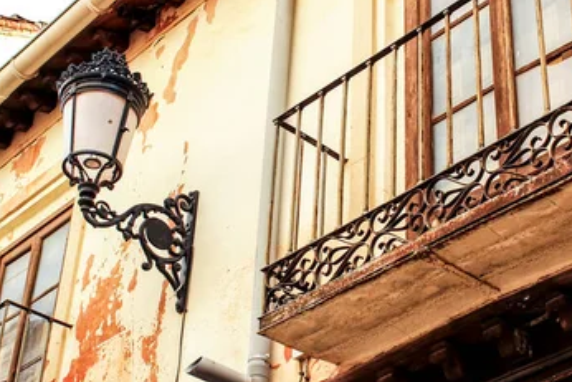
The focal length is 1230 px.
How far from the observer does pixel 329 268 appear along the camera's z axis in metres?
4.98

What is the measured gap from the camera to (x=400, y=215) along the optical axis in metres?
4.78

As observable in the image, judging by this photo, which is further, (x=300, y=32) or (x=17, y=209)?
(x=17, y=209)

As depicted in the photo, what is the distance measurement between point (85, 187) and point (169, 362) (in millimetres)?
1017

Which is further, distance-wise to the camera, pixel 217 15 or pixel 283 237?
pixel 217 15

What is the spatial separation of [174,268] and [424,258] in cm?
239

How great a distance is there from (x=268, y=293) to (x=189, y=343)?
136cm

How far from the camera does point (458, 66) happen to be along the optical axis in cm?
581

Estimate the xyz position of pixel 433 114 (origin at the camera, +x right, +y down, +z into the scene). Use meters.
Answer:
(0.70, -0.36, 5.77)

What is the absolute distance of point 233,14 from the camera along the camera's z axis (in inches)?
303

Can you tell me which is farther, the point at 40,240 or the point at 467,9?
the point at 40,240

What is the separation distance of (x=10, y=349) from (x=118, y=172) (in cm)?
221

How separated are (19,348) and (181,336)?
5.87 ft

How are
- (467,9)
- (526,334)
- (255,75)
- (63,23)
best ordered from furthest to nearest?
(63,23) > (255,75) > (467,9) > (526,334)

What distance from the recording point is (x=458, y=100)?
5.71 m

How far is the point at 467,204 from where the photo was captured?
4.55 m

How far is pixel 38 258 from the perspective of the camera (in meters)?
8.56

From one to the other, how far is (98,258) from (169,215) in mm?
1043

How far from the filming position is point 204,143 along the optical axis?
7.21m

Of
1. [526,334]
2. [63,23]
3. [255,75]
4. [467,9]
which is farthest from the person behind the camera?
[63,23]

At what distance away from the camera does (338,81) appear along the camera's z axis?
5500 millimetres

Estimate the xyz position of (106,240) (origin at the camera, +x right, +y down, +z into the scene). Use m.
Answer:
(-1.10, 0.31, 7.63)

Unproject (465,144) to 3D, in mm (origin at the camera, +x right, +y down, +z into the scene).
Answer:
(801, -207, 5480)
